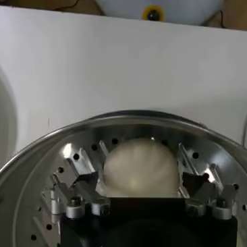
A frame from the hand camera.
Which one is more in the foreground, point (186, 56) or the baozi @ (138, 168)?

baozi @ (138, 168)

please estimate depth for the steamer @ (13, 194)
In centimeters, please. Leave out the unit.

21.8

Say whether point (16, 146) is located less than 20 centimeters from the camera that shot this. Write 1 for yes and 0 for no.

0

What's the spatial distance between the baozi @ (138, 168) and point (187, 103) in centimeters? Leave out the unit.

19.0

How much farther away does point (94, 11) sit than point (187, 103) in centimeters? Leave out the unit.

66.4

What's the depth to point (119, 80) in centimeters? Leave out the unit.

37.6

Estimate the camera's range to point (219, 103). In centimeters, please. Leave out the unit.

36.6

